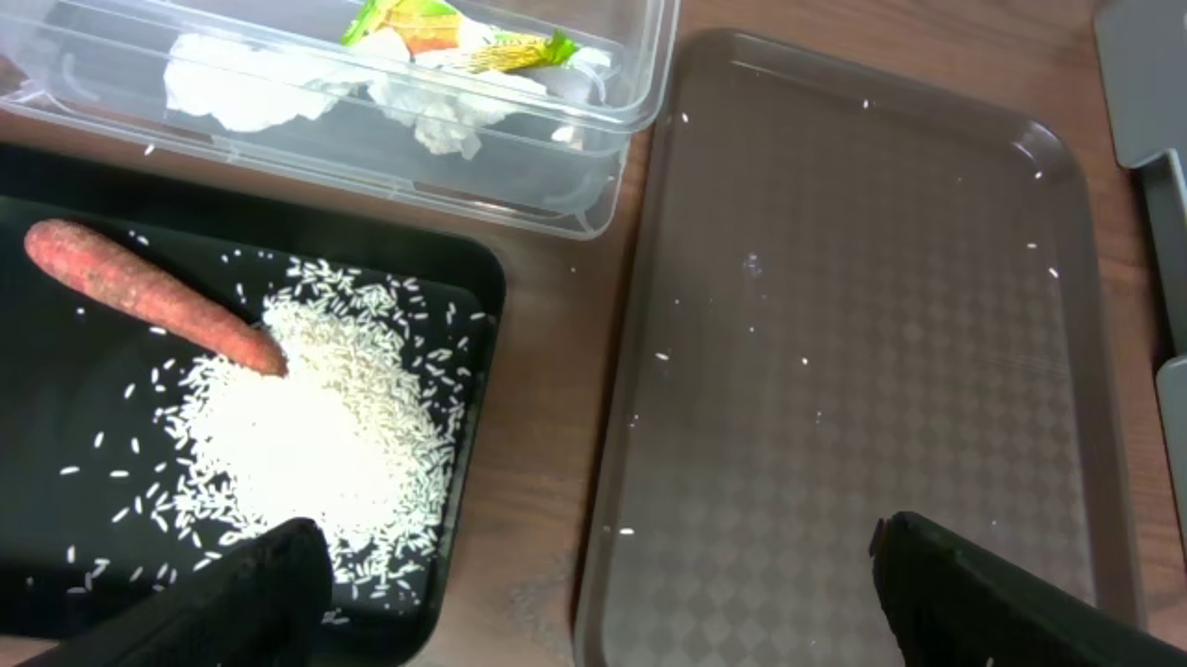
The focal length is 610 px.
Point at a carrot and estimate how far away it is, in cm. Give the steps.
Location: (84, 260)
Edges: (27, 232), (283, 360)
Size in the image = sqrt((283 - 27)^2 + (360 - 232)^2) = 286 px
Physical size: about 12.4 cm
Distance = focal length * physical size / size in the image = 610 * 12.4 / 286 = 26.4 cm
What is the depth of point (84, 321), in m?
0.280
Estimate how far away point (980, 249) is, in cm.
39.1
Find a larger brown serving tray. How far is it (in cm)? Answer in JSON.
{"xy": [863, 367], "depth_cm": 34.7}
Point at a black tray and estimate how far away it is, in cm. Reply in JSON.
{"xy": [84, 351], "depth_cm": 27.6}
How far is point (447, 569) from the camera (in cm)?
27.1
